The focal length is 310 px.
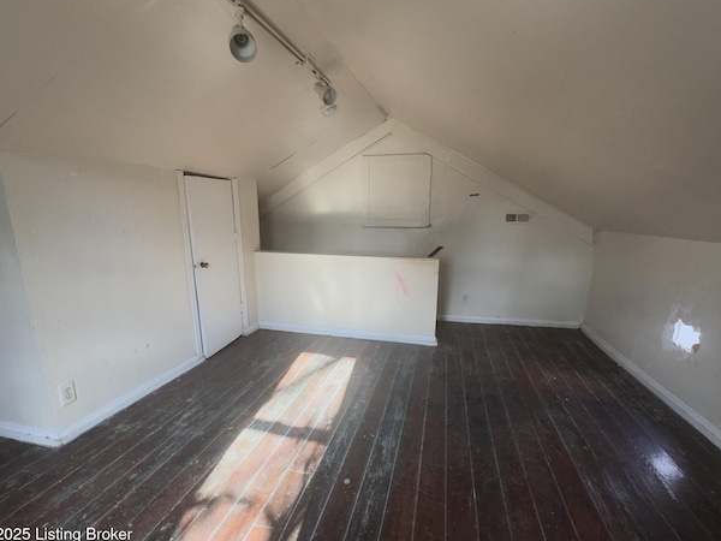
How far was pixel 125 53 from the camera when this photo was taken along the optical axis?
141 centimetres

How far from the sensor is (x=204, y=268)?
2.91 meters

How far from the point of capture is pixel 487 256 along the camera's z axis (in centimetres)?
387

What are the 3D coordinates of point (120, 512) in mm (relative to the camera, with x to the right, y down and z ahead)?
(-1120, 1134, 1484)

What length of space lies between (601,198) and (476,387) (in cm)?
182

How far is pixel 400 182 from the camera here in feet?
13.0

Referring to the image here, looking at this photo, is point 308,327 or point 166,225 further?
point 308,327

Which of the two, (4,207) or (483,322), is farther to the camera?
(483,322)

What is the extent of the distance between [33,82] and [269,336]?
272cm

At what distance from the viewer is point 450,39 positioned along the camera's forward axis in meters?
1.36

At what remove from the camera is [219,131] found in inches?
93.8

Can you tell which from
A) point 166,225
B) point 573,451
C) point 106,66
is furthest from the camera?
point 166,225

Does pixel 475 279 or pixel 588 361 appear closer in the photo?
pixel 588 361

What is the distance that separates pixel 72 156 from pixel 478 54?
2.30 m

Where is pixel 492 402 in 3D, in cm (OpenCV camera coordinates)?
(98, 98, 231)

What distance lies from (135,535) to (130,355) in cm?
127

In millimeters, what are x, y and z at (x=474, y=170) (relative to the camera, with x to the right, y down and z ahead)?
(1351, -1189, 3710)

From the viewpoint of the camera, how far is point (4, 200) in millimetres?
1636

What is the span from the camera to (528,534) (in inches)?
53.4

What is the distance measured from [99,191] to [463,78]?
2310mm

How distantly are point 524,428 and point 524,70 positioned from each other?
2.03 meters

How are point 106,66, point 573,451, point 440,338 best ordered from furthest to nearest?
1. point 440,338
2. point 573,451
3. point 106,66

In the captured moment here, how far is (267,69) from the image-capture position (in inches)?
79.6
